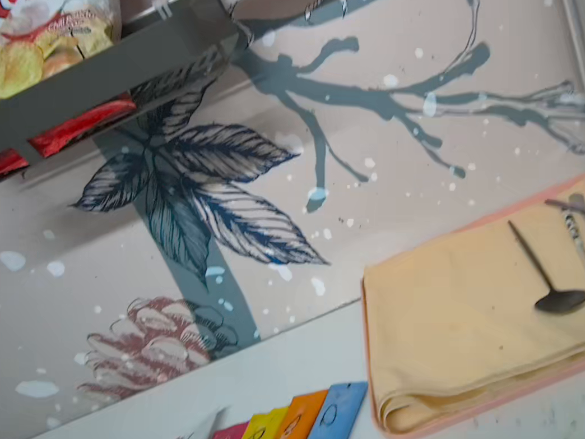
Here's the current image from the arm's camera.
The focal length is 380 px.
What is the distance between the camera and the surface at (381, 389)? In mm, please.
Roughly 334 millimetres from the viewpoint.
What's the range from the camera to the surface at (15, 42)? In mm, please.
Depth: 369 millimetres.
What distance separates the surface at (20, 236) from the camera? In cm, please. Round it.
Its depth is about 58 centimetres.
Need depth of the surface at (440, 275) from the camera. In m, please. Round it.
Around 0.40 metres.
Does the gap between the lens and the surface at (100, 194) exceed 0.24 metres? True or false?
True
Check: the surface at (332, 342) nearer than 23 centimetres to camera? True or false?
False
